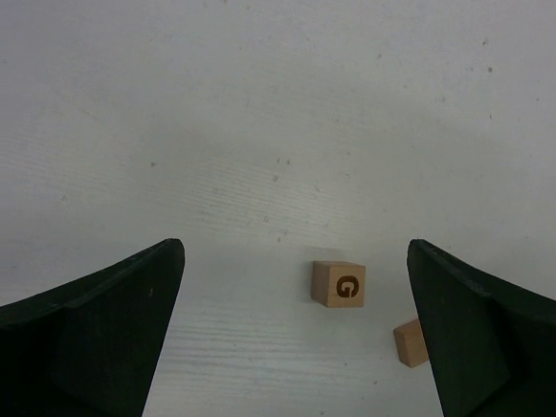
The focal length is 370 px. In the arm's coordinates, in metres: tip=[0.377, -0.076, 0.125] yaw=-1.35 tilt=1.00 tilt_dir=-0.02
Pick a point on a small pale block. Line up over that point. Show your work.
Small pale block: at (339, 281)
Going straight down, the gripper lands at: (235, 257)
Error right in the picture ≈ 0.070 m
Error up in the picture ≈ -0.017 m
Picture right, in the arm's axes = (cos(yaw), sin(yaw)) = (cos(-1.35), sin(-1.35)) = (0.219, -0.976)
Picture up, in the arm's axes = (-sin(yaw), cos(yaw)) = (0.976, 0.219)
Move = error right · picture right + error up · picture up = 0.070 · (0.219, -0.976) + (-0.017) · (0.976, 0.219) = (-0.001, -0.072) m
New position = tip + move = (0.377, -0.076) + (-0.001, -0.072) = (0.376, -0.148) m
Distance to move = √((-0.001)² + (-0.072)²) = 0.072 m
Lined up before moving (within 0.02 m)? 0.072 ≥ 0.02, so no
